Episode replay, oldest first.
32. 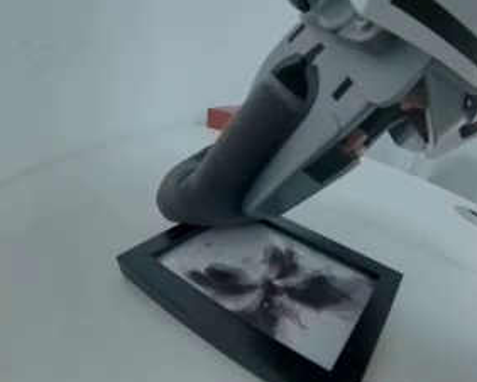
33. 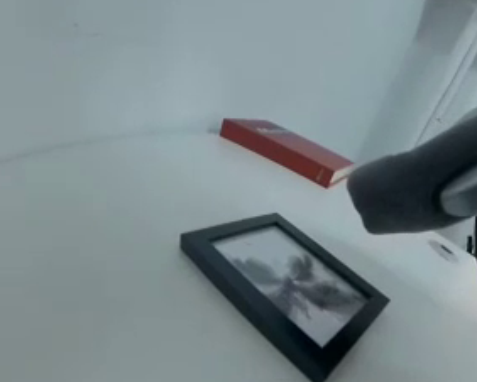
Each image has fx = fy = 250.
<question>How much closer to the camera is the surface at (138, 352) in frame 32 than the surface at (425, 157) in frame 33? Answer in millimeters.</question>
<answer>27 mm.</answer>
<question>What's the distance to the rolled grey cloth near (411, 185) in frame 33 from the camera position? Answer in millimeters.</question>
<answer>Around 142 mm.</answer>
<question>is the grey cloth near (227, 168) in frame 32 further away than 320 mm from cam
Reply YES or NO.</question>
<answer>NO.</answer>
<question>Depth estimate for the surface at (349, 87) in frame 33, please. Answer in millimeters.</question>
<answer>Around 999 mm.</answer>
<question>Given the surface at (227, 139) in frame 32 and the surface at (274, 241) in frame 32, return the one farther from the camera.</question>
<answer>The surface at (274, 241) in frame 32.</answer>
